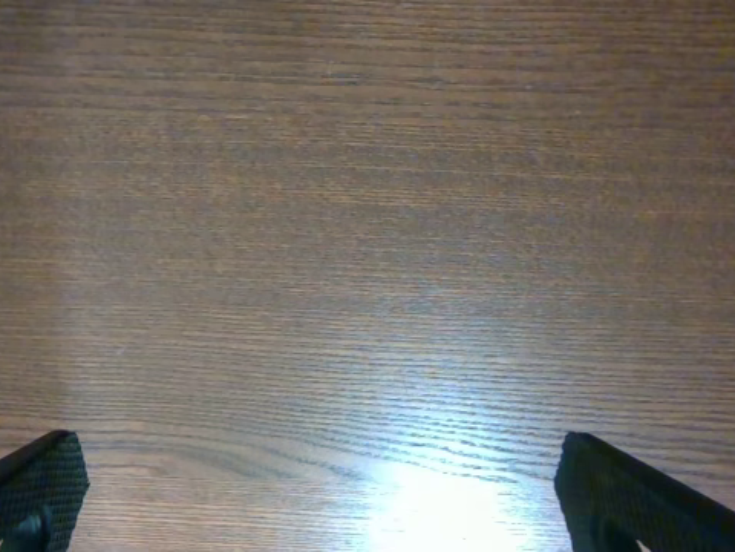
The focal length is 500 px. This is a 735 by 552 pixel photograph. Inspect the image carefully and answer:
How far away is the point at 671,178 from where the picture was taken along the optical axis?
0.23 meters

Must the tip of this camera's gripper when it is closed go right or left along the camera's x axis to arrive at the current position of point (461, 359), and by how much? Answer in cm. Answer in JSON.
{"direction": "right", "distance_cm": 5.4}

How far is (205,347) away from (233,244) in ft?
0.17

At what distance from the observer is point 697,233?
23.8 cm

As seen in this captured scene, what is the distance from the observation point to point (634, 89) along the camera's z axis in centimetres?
22.1

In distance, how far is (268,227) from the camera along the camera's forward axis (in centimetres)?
21.8

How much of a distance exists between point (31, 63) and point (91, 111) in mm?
31

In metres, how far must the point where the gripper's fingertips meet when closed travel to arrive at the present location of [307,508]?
0.18

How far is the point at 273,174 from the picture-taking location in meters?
0.21

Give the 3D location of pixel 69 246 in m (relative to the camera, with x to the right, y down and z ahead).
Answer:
(-0.134, -0.013, 0.210)

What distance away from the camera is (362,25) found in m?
0.20

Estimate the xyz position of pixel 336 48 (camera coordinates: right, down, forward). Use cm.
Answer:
(-1.3, -9.5, 20.5)

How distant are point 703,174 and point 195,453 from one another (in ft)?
0.87

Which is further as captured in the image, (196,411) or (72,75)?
(196,411)

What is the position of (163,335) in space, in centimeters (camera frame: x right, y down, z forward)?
(-9.5, 2.8, 22.3)

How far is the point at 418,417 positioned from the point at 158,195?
159 mm

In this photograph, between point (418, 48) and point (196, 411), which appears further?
point (196, 411)

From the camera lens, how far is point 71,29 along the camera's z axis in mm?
192

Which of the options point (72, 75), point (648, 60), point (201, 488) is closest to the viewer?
point (72, 75)

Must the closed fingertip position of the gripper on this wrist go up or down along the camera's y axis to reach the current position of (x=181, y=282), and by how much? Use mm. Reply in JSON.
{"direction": "up", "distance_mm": 31}

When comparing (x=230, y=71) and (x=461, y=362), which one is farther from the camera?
(x=461, y=362)

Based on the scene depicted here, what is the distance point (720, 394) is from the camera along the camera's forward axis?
10.10 inches

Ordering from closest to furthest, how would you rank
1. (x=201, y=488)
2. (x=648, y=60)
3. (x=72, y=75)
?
1. (x=72, y=75)
2. (x=648, y=60)
3. (x=201, y=488)

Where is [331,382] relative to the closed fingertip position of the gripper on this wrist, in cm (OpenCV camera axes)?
(-0.7, 1.6, 14.2)

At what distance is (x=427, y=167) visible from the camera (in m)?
0.22

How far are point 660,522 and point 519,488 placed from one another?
0.20 m

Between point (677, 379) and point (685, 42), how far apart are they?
5.95 inches
